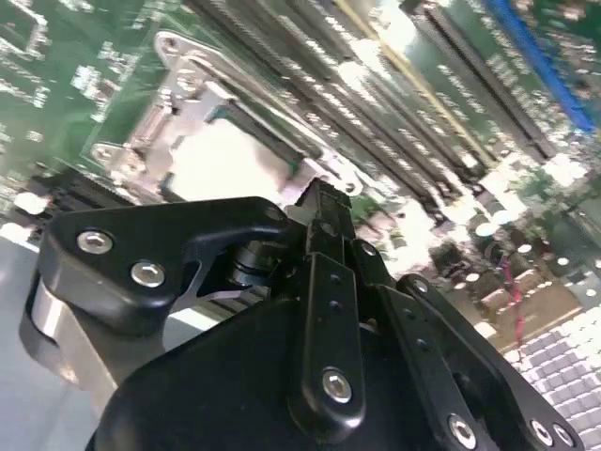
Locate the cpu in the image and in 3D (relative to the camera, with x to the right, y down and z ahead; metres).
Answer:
[223,163], at (-0.032, -0.025, 0.158)

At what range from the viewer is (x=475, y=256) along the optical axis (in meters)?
0.201

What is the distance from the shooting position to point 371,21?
0.133 meters

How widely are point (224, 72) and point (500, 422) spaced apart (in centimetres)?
13.9

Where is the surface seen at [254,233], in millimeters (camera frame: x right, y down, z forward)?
(-12, 3, 105)

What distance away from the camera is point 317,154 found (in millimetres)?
163

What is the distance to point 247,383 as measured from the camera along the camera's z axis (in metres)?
0.065

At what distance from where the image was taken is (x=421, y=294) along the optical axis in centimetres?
11.6

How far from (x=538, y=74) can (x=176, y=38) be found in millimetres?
142

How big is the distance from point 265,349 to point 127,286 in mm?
29

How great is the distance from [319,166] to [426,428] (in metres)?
0.118

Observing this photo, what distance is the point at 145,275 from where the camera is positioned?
73 millimetres

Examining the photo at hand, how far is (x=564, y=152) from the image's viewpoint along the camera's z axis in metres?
0.169

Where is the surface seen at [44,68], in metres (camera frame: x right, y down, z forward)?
(-0.097, -0.059, 0.140)

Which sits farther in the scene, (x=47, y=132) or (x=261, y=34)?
(x=47, y=132)

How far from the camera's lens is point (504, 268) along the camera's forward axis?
0.656 feet

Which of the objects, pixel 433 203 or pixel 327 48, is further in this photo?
pixel 433 203

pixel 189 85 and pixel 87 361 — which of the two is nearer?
pixel 87 361
